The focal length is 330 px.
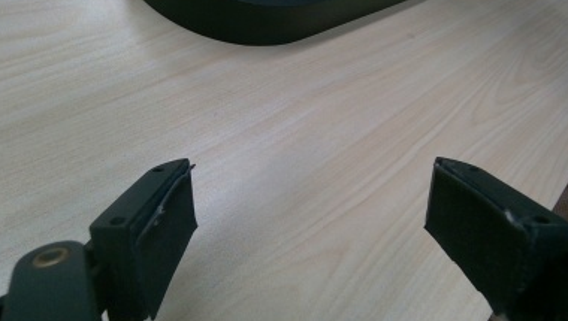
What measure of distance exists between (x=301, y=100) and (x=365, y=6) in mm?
100

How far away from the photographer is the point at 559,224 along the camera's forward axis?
63 millimetres

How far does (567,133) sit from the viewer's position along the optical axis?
0.25 meters

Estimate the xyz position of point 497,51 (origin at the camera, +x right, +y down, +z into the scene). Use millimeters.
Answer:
(184, -94, 279)

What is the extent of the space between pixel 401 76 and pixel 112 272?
0.698 feet

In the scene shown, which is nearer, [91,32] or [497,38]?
[91,32]

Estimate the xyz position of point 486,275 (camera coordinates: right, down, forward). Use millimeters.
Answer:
(47, 27, 75)

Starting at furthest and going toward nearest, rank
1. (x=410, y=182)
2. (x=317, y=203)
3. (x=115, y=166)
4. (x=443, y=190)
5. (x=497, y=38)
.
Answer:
(x=497, y=38)
(x=410, y=182)
(x=317, y=203)
(x=115, y=166)
(x=443, y=190)

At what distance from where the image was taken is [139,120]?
15.2 cm

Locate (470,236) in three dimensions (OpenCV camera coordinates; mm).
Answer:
(46, 19, 80)

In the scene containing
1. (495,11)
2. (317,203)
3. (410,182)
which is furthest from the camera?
(495,11)

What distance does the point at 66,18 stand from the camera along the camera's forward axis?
16.4 centimetres

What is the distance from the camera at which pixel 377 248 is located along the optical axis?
0.16 m

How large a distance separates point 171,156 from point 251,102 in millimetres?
53

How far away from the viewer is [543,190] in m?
0.21

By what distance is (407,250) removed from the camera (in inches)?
6.42

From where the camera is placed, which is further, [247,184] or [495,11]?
[495,11]

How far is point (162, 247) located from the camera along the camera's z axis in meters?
0.08

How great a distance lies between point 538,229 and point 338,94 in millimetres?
147

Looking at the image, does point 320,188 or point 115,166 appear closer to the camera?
point 115,166

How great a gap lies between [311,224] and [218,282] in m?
0.05

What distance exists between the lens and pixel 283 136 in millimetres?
172

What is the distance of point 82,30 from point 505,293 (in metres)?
0.20
